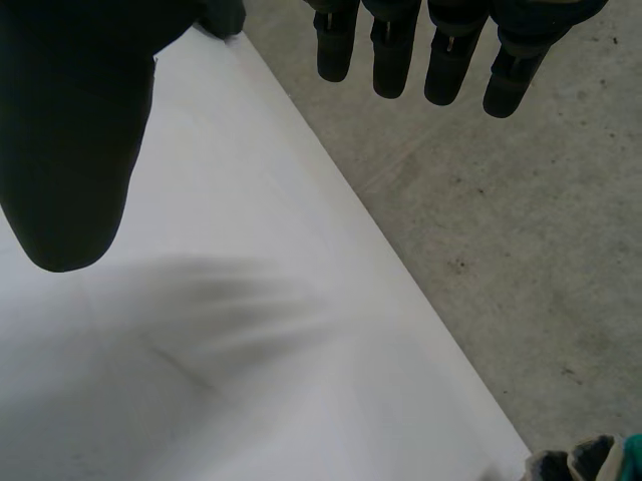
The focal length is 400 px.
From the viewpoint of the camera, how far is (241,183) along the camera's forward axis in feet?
1.24

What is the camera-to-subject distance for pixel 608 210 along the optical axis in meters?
0.53

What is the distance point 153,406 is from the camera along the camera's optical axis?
176mm

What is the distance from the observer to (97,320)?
18.2 cm

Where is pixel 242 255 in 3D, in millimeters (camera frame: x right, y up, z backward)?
(-58, -14, -303)

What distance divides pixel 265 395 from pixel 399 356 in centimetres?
21.4

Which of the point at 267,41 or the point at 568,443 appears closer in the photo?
the point at 568,443

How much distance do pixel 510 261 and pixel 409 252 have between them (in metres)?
0.15

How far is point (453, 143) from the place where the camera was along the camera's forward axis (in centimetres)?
64.0

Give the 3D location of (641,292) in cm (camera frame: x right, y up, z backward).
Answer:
(42.0, -7.1, -50.8)

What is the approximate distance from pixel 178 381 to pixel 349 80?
672 mm

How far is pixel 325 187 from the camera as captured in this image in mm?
590

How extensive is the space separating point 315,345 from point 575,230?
1.467 feet

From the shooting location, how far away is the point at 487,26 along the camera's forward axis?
2.040 feet

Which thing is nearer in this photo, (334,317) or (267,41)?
(334,317)

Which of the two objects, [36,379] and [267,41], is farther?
[267,41]

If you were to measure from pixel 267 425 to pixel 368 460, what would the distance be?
0.09 m

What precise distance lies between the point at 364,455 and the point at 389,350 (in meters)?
0.14

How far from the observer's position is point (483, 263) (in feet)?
1.99

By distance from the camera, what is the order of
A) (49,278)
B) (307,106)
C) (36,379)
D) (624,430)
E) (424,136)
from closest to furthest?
(36,379), (49,278), (624,430), (424,136), (307,106)

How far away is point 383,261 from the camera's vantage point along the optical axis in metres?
0.58

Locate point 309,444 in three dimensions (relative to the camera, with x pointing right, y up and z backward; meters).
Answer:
(-0.005, -0.122, -0.232)

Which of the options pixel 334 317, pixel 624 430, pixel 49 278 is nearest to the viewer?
pixel 49 278
